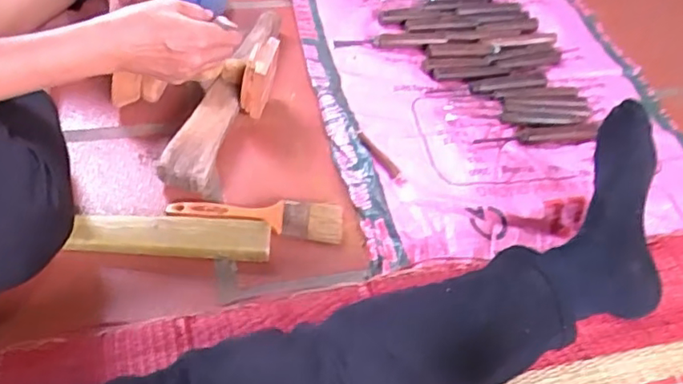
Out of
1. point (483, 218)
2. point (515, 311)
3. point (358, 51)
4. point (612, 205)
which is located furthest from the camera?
point (358, 51)

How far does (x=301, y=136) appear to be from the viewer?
28.90 inches

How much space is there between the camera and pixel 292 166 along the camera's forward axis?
0.71m

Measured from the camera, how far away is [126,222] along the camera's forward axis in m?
0.60

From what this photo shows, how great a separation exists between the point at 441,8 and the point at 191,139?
46.6cm

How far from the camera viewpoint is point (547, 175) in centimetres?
70.3

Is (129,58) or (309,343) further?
(129,58)

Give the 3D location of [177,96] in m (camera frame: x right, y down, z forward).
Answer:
(-0.199, -0.116, 0.741)

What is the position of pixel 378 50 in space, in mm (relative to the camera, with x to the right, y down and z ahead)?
(52, -196, 847)

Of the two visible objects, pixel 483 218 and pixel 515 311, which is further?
pixel 483 218

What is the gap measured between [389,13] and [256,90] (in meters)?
0.32

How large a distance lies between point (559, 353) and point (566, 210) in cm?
16.8

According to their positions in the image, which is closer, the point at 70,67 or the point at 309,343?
the point at 309,343

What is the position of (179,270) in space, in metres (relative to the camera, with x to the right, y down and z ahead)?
(-0.156, 0.076, 0.589)

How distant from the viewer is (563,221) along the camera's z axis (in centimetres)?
65.8

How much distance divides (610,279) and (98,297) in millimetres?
470

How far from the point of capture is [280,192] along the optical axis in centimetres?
66.7

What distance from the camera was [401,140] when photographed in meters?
0.73

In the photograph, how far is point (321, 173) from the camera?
2.275 ft

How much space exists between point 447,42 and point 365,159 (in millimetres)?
266

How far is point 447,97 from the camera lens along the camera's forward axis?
0.80 metres

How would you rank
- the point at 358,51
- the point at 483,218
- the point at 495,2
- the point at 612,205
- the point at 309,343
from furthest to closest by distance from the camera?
the point at 495,2 > the point at 358,51 > the point at 483,218 > the point at 612,205 > the point at 309,343

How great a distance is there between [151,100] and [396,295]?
38.0 centimetres
